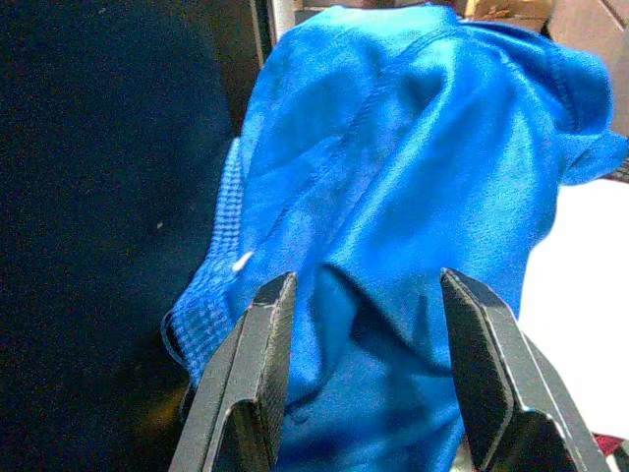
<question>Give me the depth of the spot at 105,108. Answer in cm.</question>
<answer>Somewhere near 14.4 cm.</answer>
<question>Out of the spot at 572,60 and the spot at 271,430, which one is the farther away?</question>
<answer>My answer is the spot at 572,60.</answer>
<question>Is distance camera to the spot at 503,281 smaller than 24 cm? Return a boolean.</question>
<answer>true</answer>
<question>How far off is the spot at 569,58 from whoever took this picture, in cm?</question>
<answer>The spot at 569,58 sits about 19.9 cm away.</answer>
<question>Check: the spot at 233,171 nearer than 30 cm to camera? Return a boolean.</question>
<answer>true</answer>
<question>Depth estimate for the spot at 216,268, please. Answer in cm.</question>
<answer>It's roughly 19.4 cm from the lens.</answer>
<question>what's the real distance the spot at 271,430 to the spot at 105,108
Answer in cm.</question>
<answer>approx 12.7 cm</answer>
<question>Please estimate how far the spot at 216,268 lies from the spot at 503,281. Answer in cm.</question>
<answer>Just about 12.7 cm.</answer>
